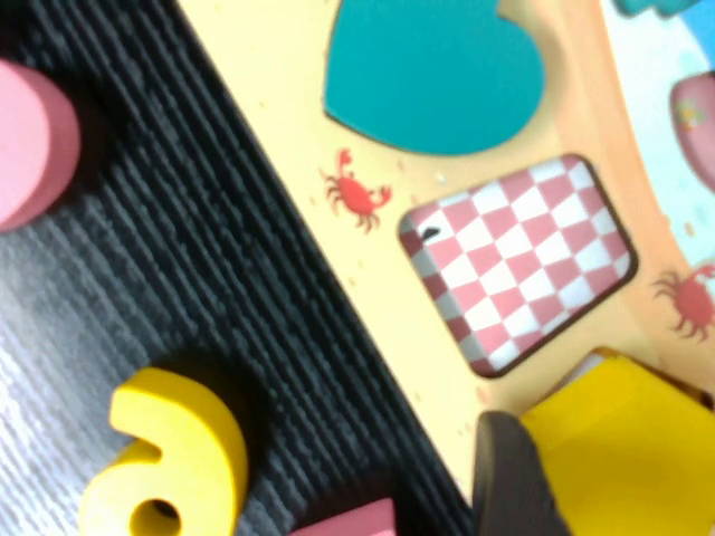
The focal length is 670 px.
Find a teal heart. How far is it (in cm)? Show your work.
Position in the image: (434, 69)
Endpoints: (327, 77), (543, 77)
Apparent size = 543 - 327 = 216 px
True size ≈ 3.4 cm
Depth = focal length × true size / apparent size = 670 × 3.4 / 216 = 10.5 cm
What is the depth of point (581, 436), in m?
0.119
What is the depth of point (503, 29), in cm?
10.5
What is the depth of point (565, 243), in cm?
11.9
